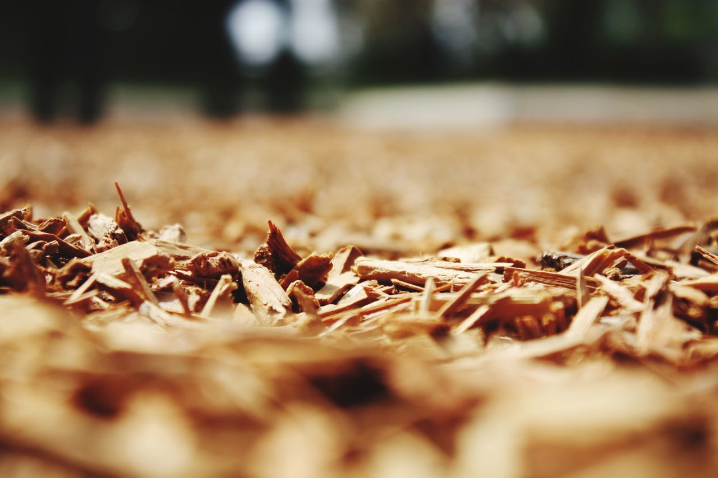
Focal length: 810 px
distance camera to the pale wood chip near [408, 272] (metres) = 0.33
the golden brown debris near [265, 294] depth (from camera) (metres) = 0.31
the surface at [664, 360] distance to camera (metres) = 0.27
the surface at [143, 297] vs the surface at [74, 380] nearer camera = surface at [74, 380]
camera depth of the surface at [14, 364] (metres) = 0.24
